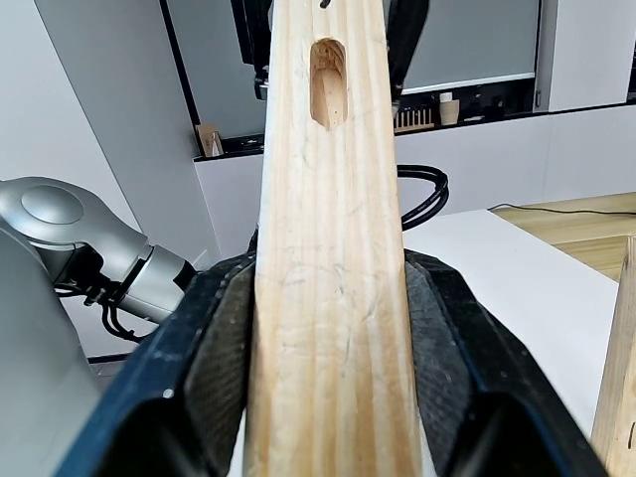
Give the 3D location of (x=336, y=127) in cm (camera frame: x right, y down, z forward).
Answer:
(0.4, -3.9, 9.6)

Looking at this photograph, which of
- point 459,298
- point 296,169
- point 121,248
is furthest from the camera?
point 121,248

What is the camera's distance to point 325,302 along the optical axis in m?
0.08

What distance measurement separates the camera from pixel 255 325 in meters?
0.08

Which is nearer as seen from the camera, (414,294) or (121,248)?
(414,294)

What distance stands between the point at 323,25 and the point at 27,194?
1.001ft

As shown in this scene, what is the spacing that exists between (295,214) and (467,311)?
0.166 ft

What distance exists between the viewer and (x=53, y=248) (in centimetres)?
26.1

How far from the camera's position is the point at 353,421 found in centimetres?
7.0

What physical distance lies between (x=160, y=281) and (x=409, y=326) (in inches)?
11.69

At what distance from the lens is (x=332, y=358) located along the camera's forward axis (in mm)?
74

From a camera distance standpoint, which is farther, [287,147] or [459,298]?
[287,147]

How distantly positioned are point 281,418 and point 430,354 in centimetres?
3.7

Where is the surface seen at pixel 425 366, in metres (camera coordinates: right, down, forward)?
(0.023, 0.026, 0.067)

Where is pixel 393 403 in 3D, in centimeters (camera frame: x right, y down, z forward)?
(1.6, 3.6, 7.1)

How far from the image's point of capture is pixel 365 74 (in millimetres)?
100

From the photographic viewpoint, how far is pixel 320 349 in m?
0.07

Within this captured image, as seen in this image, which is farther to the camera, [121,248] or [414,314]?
[121,248]

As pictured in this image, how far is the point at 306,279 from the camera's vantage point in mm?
80

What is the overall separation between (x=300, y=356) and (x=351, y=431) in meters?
0.02

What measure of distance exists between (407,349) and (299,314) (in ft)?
0.09

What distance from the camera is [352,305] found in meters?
0.08

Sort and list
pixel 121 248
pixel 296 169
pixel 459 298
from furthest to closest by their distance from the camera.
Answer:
1. pixel 121 248
2. pixel 296 169
3. pixel 459 298
